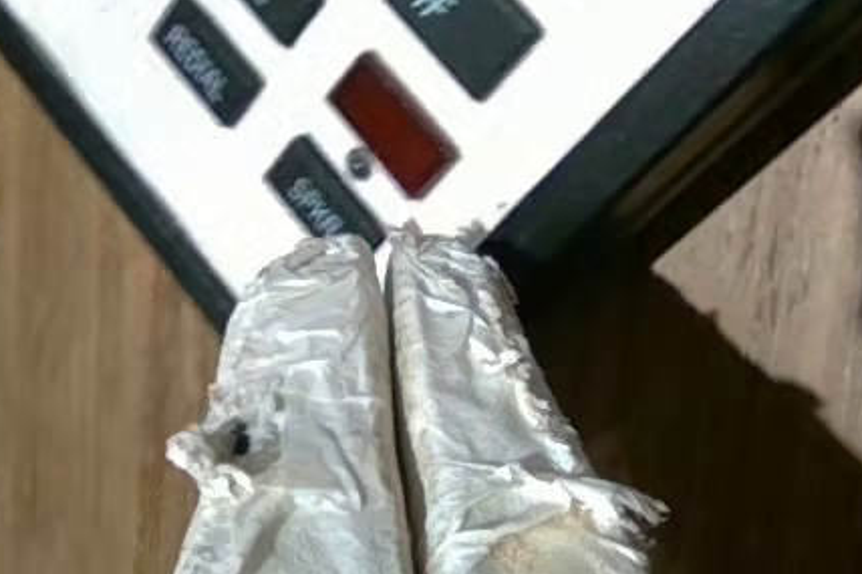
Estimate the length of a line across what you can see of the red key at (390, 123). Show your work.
Real size ≈ 1.5 cm
Edges: (348, 70), (437, 182)
Size in pixels = √((437 − 348)² + (182 − 70)²) = 143 px
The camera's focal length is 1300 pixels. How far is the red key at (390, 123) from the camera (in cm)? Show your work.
Depth = focal length × real size / size in pixels = 1300 × 1.5 / 143 = 13.6 cm
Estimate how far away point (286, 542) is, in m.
0.087
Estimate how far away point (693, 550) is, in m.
0.166
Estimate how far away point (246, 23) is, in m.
0.146
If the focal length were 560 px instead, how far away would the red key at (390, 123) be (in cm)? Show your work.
Depth = focal length × real size / size in pixels = 560 × 1.5 / 143 = 5.9 cm
